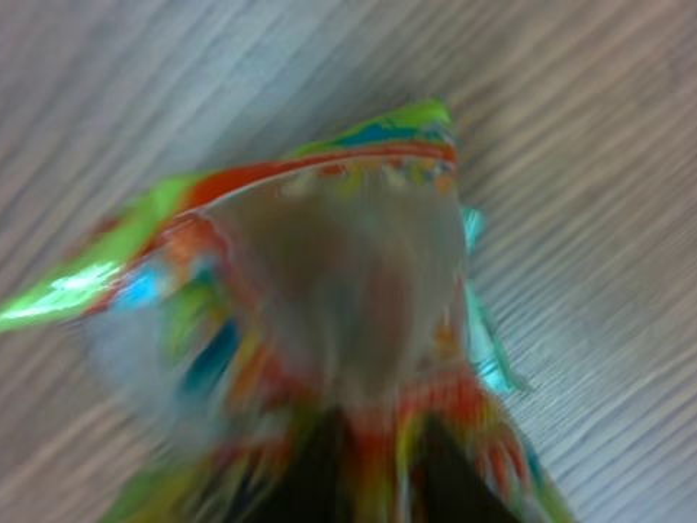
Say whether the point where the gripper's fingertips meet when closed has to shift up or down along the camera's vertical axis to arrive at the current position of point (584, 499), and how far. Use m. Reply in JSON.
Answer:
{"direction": "down", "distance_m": 0.089}

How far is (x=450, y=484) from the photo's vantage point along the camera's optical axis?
65mm

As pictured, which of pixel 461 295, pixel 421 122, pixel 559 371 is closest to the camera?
pixel 421 122

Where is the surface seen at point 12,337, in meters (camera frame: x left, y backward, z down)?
(0.139, -0.202, 0.032)

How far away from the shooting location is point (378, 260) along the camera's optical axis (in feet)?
0.55

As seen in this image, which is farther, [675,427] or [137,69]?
[675,427]

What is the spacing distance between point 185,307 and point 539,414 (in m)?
0.17

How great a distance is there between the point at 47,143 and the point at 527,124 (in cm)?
18.2

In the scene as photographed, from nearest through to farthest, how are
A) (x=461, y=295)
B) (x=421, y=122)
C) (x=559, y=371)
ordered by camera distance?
1. (x=421, y=122)
2. (x=461, y=295)
3. (x=559, y=371)

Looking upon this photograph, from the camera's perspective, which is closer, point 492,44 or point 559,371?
point 492,44

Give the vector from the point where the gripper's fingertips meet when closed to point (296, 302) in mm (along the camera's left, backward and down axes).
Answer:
(24, -78, -19)

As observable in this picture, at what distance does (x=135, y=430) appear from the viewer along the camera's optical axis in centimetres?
21.7

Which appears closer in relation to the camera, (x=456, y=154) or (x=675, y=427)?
(x=456, y=154)

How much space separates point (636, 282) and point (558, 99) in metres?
0.09

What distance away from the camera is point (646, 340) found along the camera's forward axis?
0.690 ft

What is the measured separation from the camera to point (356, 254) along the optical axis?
168mm

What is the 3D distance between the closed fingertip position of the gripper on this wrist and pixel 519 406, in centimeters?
14.9

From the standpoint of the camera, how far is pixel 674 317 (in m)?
0.21

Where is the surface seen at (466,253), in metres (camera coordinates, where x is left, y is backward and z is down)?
(-0.050, -0.194, -0.003)

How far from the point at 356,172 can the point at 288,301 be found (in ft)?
0.17

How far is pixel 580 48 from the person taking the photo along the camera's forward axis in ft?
0.57

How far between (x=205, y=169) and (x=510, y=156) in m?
0.12

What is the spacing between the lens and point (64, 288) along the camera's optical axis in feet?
0.63

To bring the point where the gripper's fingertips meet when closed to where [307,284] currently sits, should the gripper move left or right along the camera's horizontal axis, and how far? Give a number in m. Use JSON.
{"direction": "left", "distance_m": 0.020}

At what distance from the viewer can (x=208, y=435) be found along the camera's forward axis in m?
0.21

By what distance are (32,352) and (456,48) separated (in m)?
0.21

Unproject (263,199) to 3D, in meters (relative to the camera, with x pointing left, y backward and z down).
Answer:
(0.030, -0.171, -0.022)
